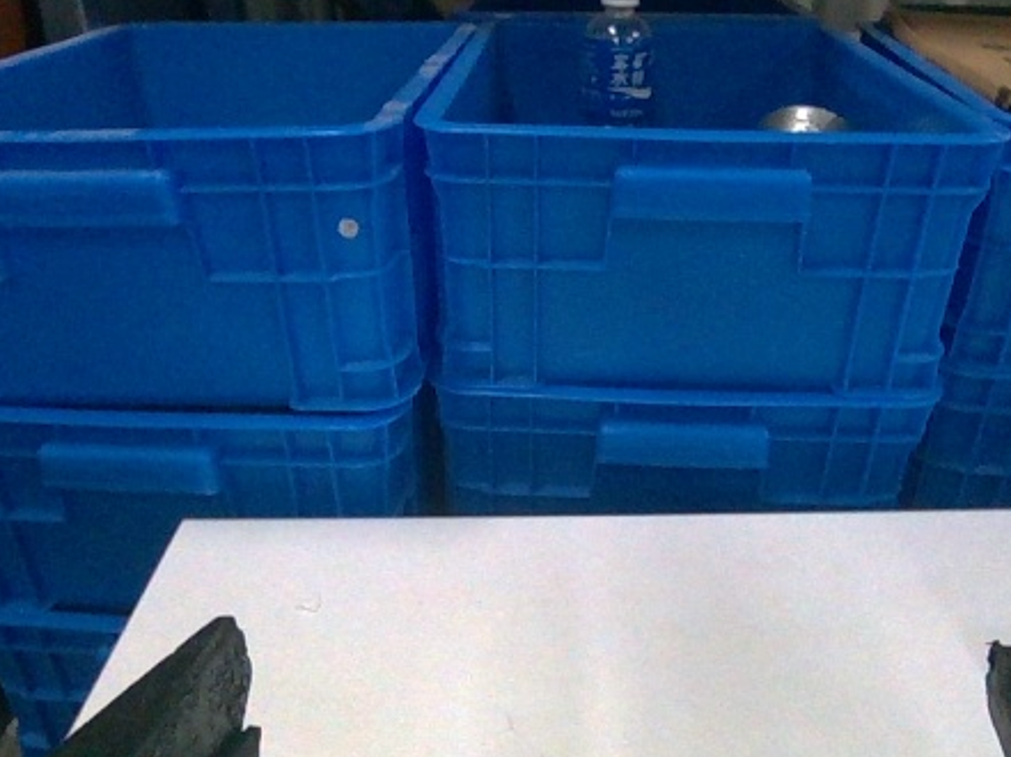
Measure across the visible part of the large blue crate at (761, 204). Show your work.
True span ≈ 29.1 cm
Edge pixels: (438, 201), (972, 206)
Apparent span = √((972 - 438)² + (206 - 201)²) = 534 px
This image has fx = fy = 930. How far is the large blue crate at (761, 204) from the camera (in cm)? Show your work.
Depth = focal length · true span / apparent span = 930 · 29.1 / 534 = 50.7 cm
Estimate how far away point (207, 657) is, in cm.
9.0
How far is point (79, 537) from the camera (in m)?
0.576
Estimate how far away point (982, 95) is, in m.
0.595
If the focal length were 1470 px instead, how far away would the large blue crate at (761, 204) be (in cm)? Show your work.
Depth = focal length · true span / apparent span = 1470 · 29.1 / 534 = 80.1 cm
